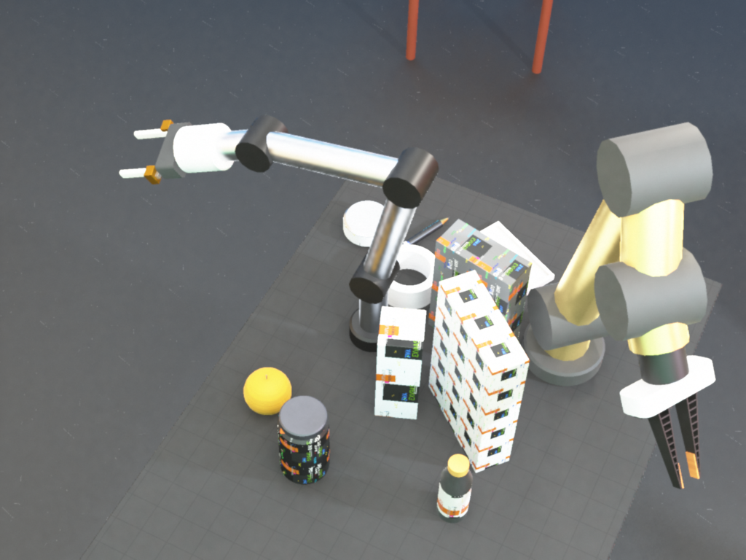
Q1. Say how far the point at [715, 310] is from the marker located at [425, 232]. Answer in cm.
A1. Straight line: 129 centimeters.

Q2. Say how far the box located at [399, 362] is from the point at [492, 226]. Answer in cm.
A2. Straight line: 46 centimeters.

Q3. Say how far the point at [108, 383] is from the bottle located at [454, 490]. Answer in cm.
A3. Straight line: 146 centimeters.

